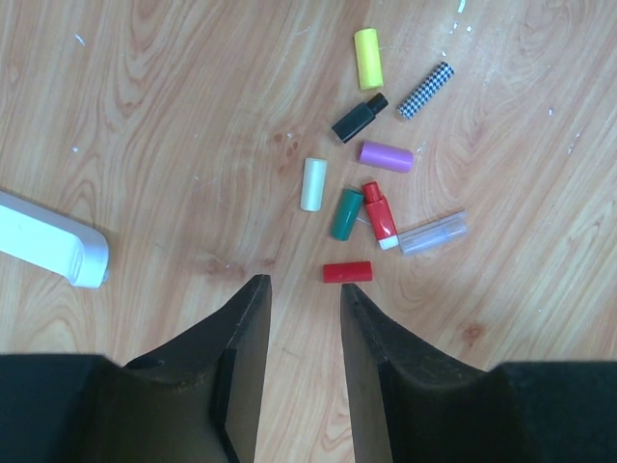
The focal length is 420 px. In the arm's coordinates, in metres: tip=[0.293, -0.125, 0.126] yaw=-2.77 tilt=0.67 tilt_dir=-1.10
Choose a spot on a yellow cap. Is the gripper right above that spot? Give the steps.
Yellow cap: pixel (367, 58)
Where the gripper would land: (321, 227)
Offset right in the picture ≈ 0.024 m
Offset up in the picture ≈ 0.098 m
Picture right, in the arm's axes = (cos(yaw), sin(yaw)) = (cos(-2.77), sin(-2.77)) = (-0.932, -0.363)
Picture up, in the arm's axes = (-sin(yaw), cos(yaw)) = (0.363, -0.932)
Move = offset right × picture right + offset up × picture up = 0.024 × (-0.932, -0.363) + 0.098 × (0.363, -0.932) = (0.013, -0.100) m
New position = tip + move = (0.293, -0.125) + (0.013, -0.100) = (0.306, -0.225) m
Length of the move = √(0.013² + (-0.100)²) = 0.101 m
Lined up (within 0.02 m)? 0.101 ≥ 0.02, so no
